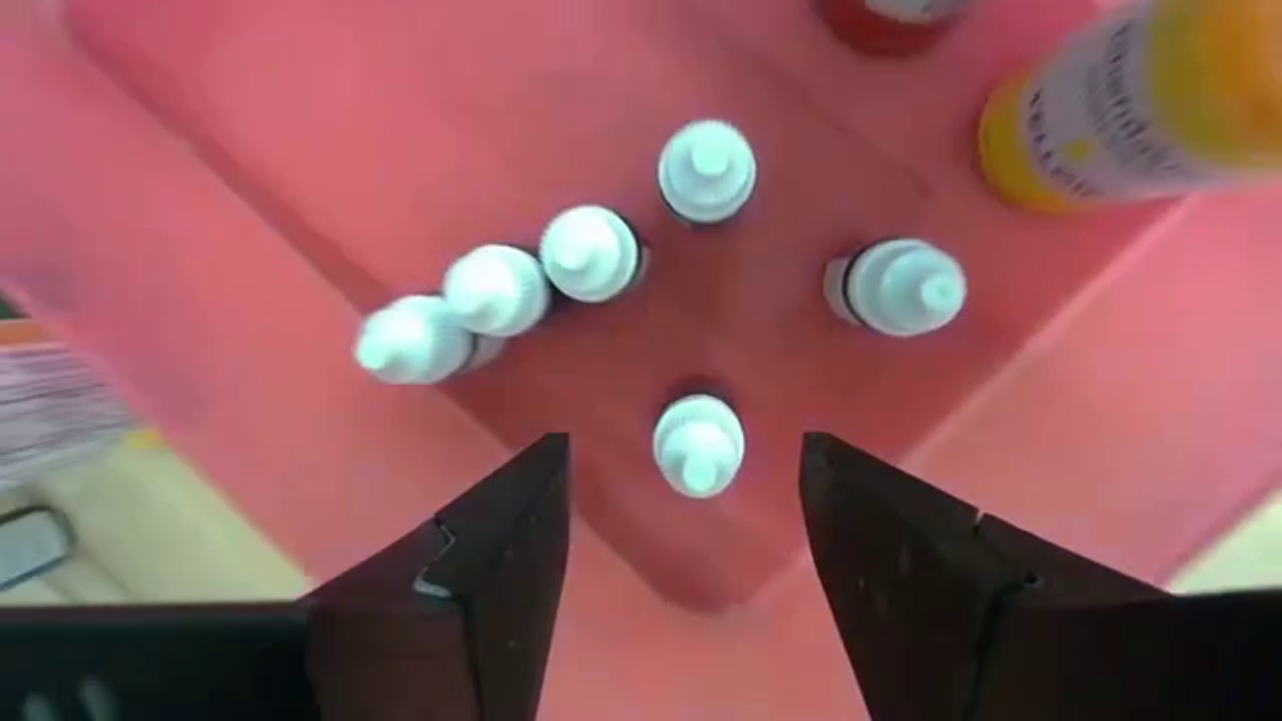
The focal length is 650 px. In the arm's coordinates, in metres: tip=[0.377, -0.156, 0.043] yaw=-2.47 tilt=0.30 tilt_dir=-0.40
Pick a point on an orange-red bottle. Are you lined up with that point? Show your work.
Orange-red bottle: at (888, 37)
Spot straight below the gripper: (702, 462)
Gap right in the image ≈ 0.035 m
Gap up in the image ≈ 0.083 m
Image right, in the arm's axes = (cos(yaw), sin(yaw)) = (cos(-2.47), sin(-2.47)) = (-0.783, -0.622)
Image up, in the arm's axes = (-sin(yaw), cos(yaw)) = (0.622, -0.783)
Move = gap right * image right + gap up * image up = 0.035 * (-0.783, -0.622) + 0.083 * (0.622, -0.783) = (0.024, -0.087) m
Goal = tip + move = (0.377, -0.156) + (0.024, -0.087) = (0.401, -0.243) m
Length of the move = sqrt(0.024^2 + (-0.087)^2) = 0.090 m
Lined up (within 0.02 m)? 0.090 >= 0.02, so no
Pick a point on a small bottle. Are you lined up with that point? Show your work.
Small bottle: at (892, 287)
Spot straight below the gripper: (702, 462)
Gap right in the image ≈ 0.031 m
Gap up in the image ≈ 0.031 m
Image right, in the arm's axes = (cos(yaw), sin(yaw)) = (cos(-2.47), sin(-2.47)) = (-0.783, -0.622)
Image up, in the arm's axes = (-sin(yaw), cos(yaw)) = (0.622, -0.783)
Move = gap right * image right + gap up * image up = 0.031 * (-0.783, -0.622) + 0.031 * (0.622, -0.783) = (-0.005, -0.044) m
Goal = tip + move = (0.377, -0.156) + (-0.005, -0.044) = (0.372, -0.200) m
Length of the move = sqrt((-0.005)^2 + (-0.044)^2) = 0.044 m
Lined up (within 0.02 m)? 0.044 >= 0.02, so no
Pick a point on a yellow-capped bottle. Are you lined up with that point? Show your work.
Yellow-capped bottle: at (1142, 119)
Spot straight below the gripper: (702, 462)
Gap right in the image ≈ 0.062 m
Gap up in the image ≈ 0.054 m
Image right, in the arm's axes = (cos(yaw), sin(yaw)) = (cos(-2.47), sin(-2.47)) = (-0.783, -0.622)
Image up, in the arm's axes = (-sin(yaw), cos(yaw)) = (0.622, -0.783)
Move = gap right * image right + gap up * image up = 0.062 * (-0.783, -0.622) + 0.054 * (0.622, -0.783) = (-0.015, -0.081) m
Goal = tip + move = (0.377, -0.156) + (-0.015, -0.081) = (0.362, -0.237) m
Length of the move = sqrt((-0.015)^2 + (-0.081)^2) = 0.082 m
Lined up (within 0.02 m)? 0.082 >= 0.02, so no
